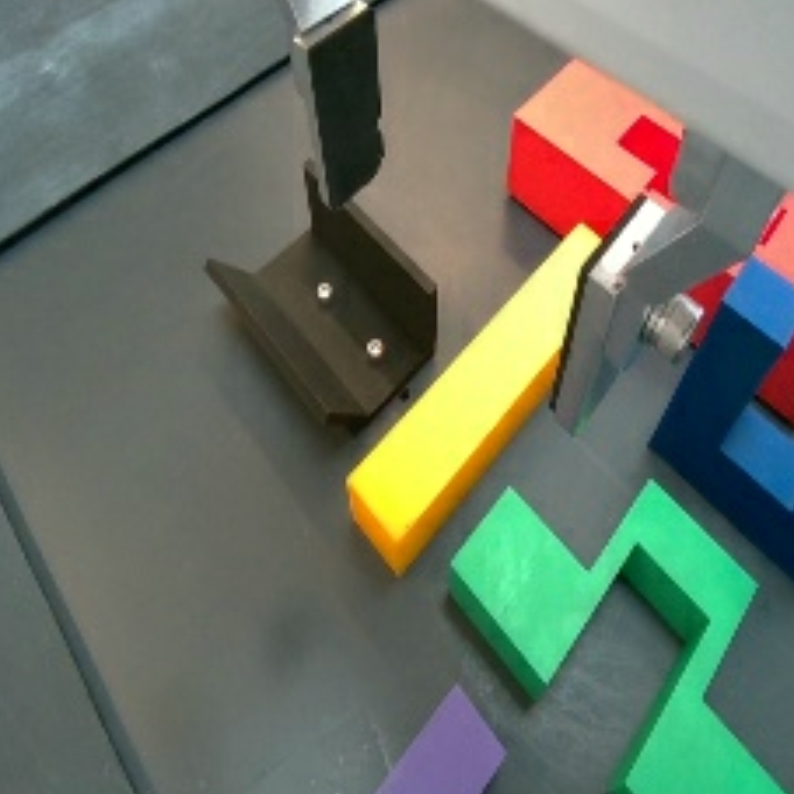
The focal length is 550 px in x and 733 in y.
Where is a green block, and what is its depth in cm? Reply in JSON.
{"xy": [683, 771], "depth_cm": 22.7}
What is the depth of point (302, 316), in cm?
35.9
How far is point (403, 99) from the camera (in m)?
0.470
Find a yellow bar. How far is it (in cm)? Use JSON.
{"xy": [438, 452], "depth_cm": 28.2}
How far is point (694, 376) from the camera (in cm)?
27.6
